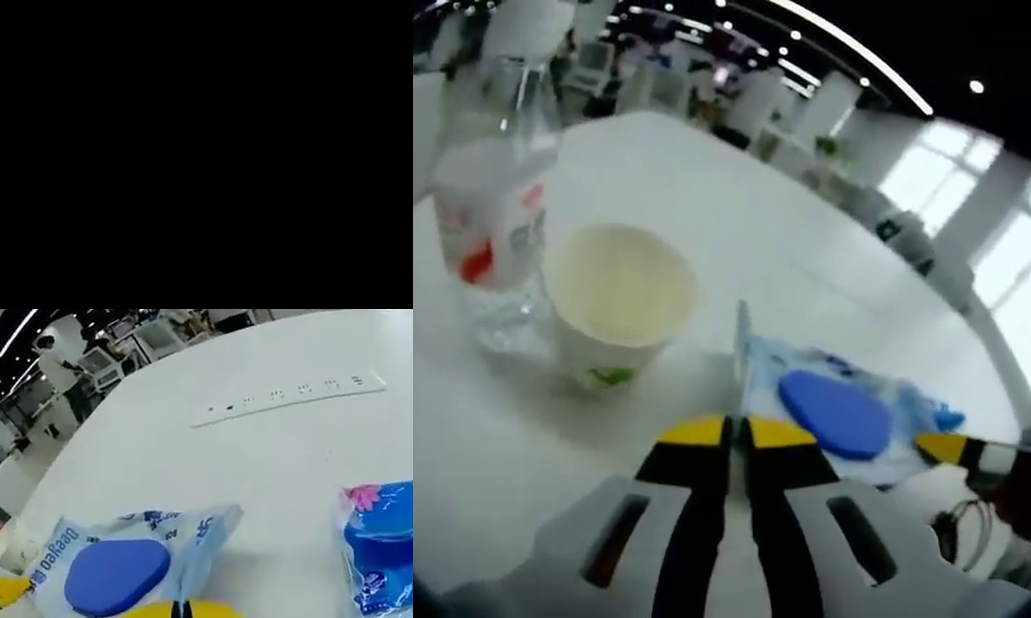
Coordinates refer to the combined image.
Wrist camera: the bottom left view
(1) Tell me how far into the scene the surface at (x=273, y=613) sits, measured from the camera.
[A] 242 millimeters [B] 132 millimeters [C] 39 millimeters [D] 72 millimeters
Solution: B
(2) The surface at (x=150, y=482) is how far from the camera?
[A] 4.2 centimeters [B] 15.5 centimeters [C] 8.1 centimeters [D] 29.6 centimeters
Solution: D
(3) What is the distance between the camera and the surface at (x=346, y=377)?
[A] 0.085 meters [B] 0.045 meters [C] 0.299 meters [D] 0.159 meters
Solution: C
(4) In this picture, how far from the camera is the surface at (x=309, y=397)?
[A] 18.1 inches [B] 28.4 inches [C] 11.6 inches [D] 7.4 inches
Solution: C
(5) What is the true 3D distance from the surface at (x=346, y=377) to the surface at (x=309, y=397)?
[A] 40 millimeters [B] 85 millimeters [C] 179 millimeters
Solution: B
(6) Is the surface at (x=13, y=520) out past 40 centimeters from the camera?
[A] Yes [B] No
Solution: B
